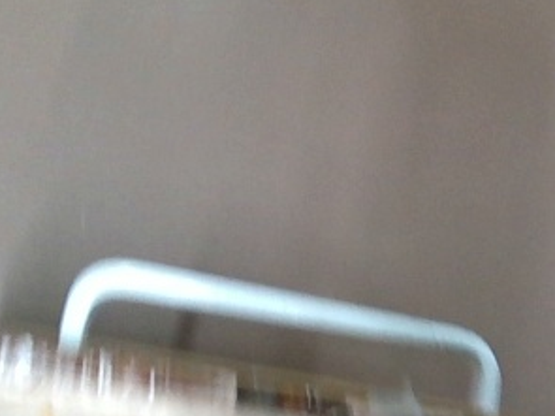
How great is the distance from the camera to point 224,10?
46.1cm

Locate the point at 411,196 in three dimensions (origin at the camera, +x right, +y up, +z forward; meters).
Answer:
(0.083, 0.007, 0.452)

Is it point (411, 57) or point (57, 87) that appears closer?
point (57, 87)

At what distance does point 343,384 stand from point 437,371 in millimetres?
59

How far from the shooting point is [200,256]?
0.431 meters

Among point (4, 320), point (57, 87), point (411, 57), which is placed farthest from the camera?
point (411, 57)

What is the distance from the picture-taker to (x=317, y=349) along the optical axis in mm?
427

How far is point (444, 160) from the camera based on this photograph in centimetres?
45.9

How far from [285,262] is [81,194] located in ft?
0.384

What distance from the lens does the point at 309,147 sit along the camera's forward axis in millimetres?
451

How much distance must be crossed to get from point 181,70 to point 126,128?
47mm

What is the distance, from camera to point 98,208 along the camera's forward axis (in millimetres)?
430

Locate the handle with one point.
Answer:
(285, 304)

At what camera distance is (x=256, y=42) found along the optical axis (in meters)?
0.460

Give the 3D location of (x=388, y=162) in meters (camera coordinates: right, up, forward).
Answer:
(0.069, 0.028, 0.455)

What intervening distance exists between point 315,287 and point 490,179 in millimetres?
134

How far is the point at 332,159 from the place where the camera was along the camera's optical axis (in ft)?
1.480

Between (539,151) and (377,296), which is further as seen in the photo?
(539,151)
